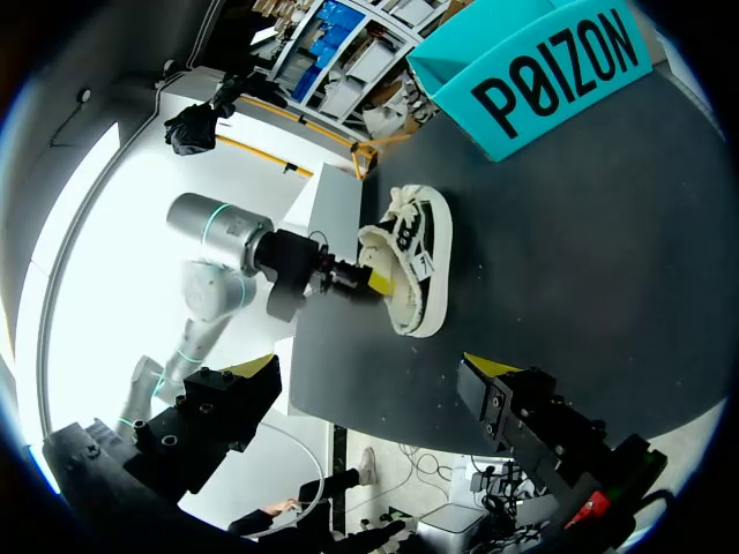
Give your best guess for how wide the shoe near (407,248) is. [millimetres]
139 mm
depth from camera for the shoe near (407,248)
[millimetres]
334 mm
